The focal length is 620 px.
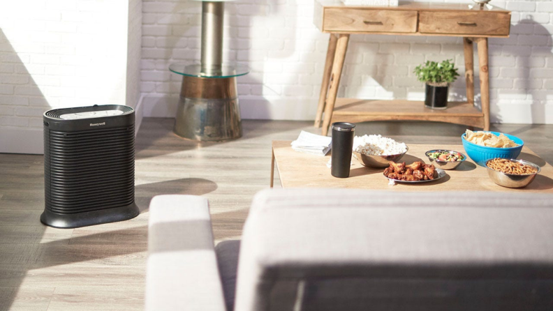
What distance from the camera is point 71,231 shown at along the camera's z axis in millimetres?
2604

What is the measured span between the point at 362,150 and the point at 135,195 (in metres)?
1.23

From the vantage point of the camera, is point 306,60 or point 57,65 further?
point 306,60

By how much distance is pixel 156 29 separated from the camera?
4445 mm

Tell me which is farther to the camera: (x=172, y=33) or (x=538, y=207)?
(x=172, y=33)

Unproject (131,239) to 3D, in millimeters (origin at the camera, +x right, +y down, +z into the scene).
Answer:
(-597, 347, 2557)

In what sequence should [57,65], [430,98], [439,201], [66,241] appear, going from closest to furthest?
[439,201] → [66,241] → [57,65] → [430,98]

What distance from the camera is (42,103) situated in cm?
352

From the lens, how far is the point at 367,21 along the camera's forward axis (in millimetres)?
3824

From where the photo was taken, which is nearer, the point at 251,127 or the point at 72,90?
the point at 72,90

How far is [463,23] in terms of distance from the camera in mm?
3873

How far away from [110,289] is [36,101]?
1747mm

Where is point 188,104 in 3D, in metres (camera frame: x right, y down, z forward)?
(-0.56, -0.33, 3.99)

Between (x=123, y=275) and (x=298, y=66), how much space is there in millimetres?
2678

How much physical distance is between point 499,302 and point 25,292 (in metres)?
1.73

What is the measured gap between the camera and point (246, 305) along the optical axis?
0.81 m

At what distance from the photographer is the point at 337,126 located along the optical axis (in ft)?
7.04

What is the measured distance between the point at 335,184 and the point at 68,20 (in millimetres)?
2013

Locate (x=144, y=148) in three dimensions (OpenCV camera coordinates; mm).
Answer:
(-813, -45, 3811)

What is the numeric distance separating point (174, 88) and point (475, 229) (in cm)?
397

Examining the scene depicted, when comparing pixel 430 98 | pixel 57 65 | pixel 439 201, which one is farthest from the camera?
pixel 430 98

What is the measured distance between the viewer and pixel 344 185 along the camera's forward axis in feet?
7.13

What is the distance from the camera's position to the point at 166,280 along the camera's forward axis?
40.5 inches
